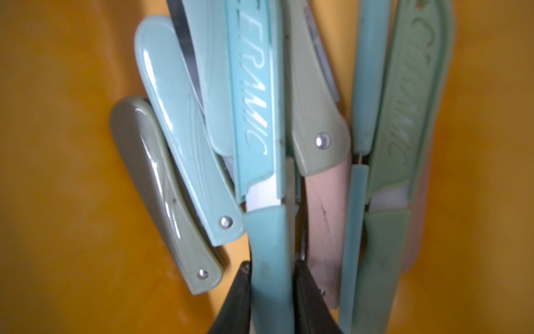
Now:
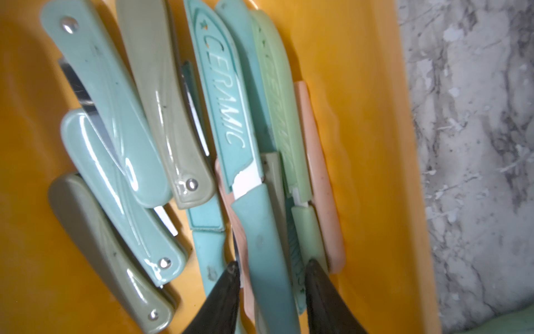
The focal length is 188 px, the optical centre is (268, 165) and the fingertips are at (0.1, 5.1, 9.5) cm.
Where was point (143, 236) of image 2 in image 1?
[208, 187]
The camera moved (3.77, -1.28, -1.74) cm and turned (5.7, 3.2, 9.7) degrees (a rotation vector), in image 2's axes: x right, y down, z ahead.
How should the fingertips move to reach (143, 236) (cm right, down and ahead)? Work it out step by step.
Match in image 1: (208, 187)
Lens distortion: small
Without the rotation = (208, 187) rotated by (-5.7, -3.2, -9.7) degrees = (201, 218)
Shift in x = 201 - 143 = 58 px
Pixels from centre = 201 - 268 = -67 px
Depth = (focal length * move right - pixels from centre * move ahead) / shift = (188 * 3.77 - (-67) * (-1.74)) / 58 = (708.76 - 116.58) / 58 = 592.18 / 58 = 10.2 cm
Right of the camera: about -6.8 cm
Down from the camera: about 3.6 cm
Offset = (right, down, depth) - fingertips = (-6.8, 3.6, 10.2) - (0.1, 5.1, 9.5) = (-6.9, -1.5, 0.7) cm
If I closed now, would that point be between the fingertips? no
